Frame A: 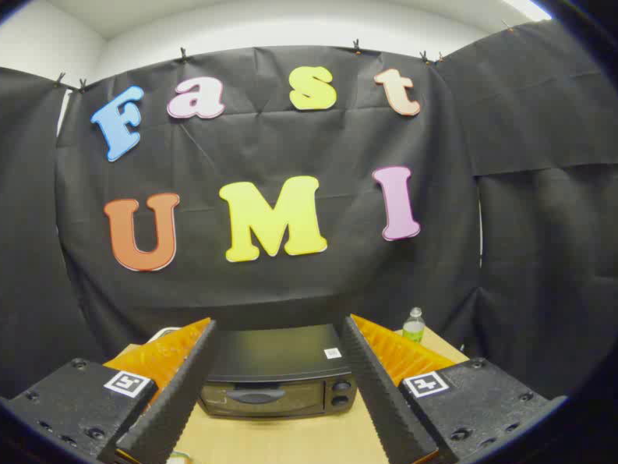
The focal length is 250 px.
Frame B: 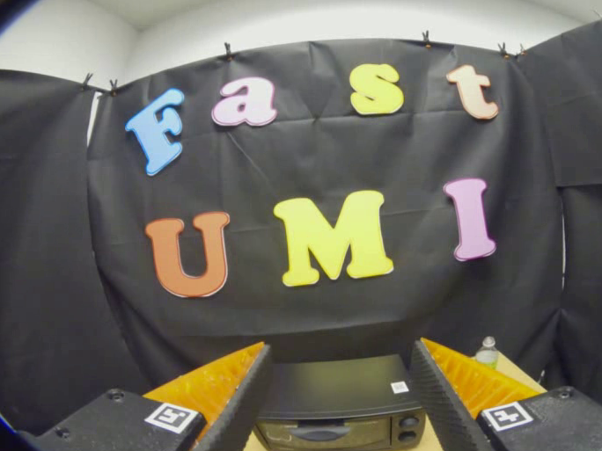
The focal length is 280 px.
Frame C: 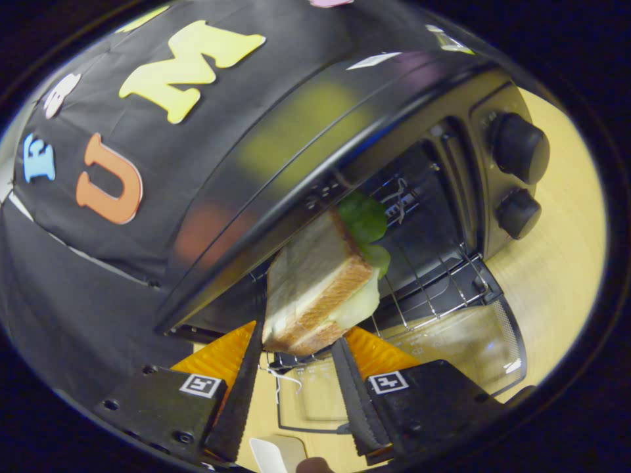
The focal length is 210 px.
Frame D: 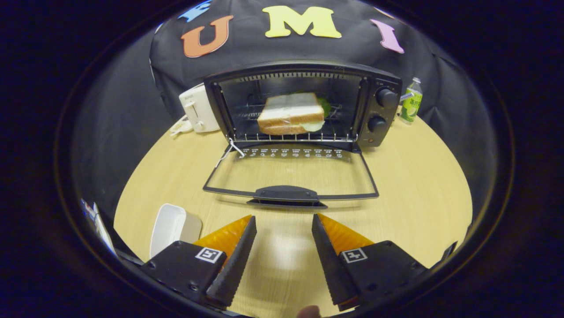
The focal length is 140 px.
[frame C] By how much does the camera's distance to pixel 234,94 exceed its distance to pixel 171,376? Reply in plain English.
The front-to-back separation from pixel 171,376 back to pixel 234,94 is 0.310 m.

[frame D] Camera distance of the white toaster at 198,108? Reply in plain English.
From where the picture was taken, the white toaster at 198,108 is about 0.312 m away.

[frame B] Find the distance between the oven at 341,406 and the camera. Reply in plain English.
Along the camera's viewing axis, the oven at 341,406 is 0.420 m out.

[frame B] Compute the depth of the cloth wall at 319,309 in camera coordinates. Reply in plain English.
The cloth wall at 319,309 is at a depth of 0.859 m.

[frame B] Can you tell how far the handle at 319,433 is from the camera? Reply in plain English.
The camera sees the handle at 319,433 at a depth of 0.365 m.

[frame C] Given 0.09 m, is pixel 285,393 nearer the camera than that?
No.

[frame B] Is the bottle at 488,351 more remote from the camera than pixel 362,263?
No.

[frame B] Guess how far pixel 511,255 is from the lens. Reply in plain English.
Looking through the camera, pixel 511,255 is about 0.831 m away.

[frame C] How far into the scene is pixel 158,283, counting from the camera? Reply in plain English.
Along the camera's viewing axis, pixel 158,283 is 0.649 m out.

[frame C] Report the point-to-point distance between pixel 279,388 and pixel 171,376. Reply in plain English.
Between pixel 279,388 and pixel 171,376, the distance is 0.246 m.

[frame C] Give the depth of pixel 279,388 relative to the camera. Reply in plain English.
The camera is separated from pixel 279,388 by 0.221 m.

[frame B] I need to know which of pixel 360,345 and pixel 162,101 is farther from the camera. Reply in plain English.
Seen from the camera, of pixel 360,345 and pixel 162,101 the further one is pixel 162,101.

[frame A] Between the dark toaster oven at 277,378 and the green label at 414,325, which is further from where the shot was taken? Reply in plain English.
Of the green label at 414,325 and the dark toaster oven at 277,378, the camera is farther from the green label.

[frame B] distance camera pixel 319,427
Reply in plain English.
The distance from the camera to pixel 319,427 is 0.372 m.

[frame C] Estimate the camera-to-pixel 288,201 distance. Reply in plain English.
Looking through the camera, pixel 288,201 is about 0.074 m away.

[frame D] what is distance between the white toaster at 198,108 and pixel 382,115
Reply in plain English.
Measured in 3D, the distance from the white toaster at 198,108 to pixel 382,115 is 0.435 m.

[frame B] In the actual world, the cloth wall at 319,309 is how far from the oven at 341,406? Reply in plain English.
The estimated distance from the oven at 341,406 to the cloth wall at 319,309 is 0.446 m.

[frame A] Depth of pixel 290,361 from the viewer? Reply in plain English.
The range from the camera to pixel 290,361 is 0.453 m.

